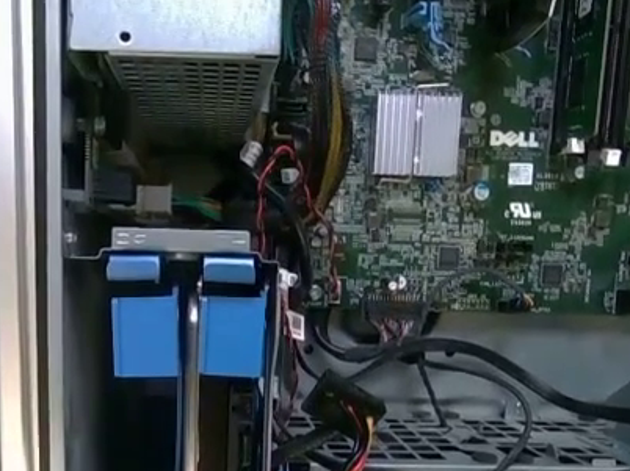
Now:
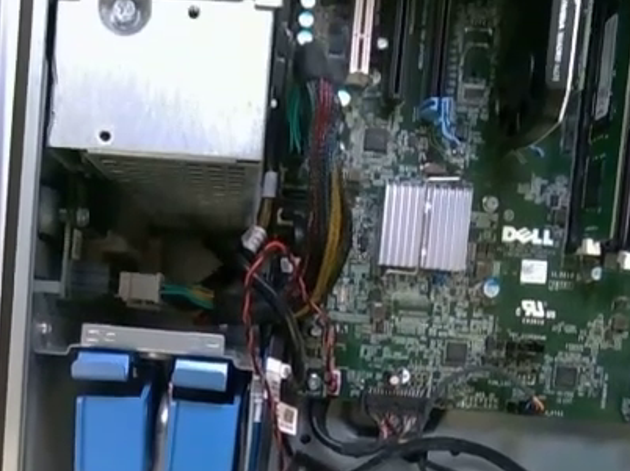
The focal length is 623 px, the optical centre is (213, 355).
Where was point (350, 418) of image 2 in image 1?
[349, 327]
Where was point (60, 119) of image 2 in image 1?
[79, 21]
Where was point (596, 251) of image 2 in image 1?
[580, 149]
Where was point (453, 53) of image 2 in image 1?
out of view
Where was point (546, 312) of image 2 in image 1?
[532, 212]
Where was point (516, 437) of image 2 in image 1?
[505, 334]
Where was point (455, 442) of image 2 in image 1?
[449, 342]
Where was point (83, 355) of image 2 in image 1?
[114, 258]
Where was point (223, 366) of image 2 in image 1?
[250, 261]
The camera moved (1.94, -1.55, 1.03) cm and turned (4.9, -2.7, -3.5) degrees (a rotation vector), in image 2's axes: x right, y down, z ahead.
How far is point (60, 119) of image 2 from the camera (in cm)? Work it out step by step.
Match in image 1: (79, 21)
Lens distortion: small
With the camera's turn undone = (79, 21) rotated by (-4.9, 2.7, 3.5) degrees = (132, 83)
Disparity in x = 132 - 60 = 72 px
Pixels from centre = 132 - 213 = -81 px
Depth = (focal length * move right - pixels from centre * move ahead) / disparity = (623 * 1.94 - (-81) * 1.03) / 72 = (1208.62 - (-83.43)) / 72 = 1292.05 / 72 = 17.9 cm
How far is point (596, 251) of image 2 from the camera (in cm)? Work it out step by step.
Match in image 1: (580, 149)
Lens distortion: small
With the camera's turn undone = (580, 149) rotated by (-4.9, 2.7, 3.5) degrees = (622, 225)
Disparity in x = 622 - 596 = 26 px
Pixels from centre = 622 - 213 = 409 px
Depth = (focal length * move right - pixels from centre * move ahead) / disparity = (623 * 1.94 - 409 * 1.03) / 26 = (1208.62 - 421.27) / 26 = 787.35 / 26 = 30.3 cm
